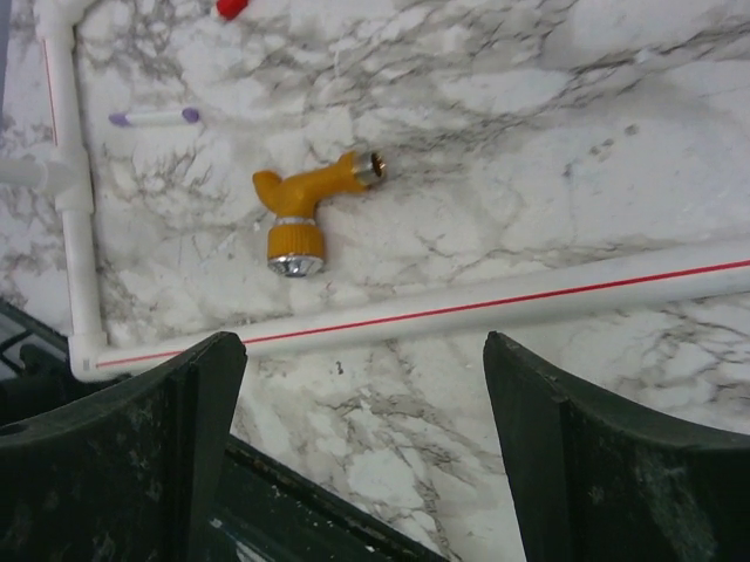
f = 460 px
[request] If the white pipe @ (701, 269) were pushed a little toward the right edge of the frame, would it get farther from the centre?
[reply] yes
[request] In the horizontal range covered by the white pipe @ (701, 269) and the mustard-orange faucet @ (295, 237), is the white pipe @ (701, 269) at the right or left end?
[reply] right
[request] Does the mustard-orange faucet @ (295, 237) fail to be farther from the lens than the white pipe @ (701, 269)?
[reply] no
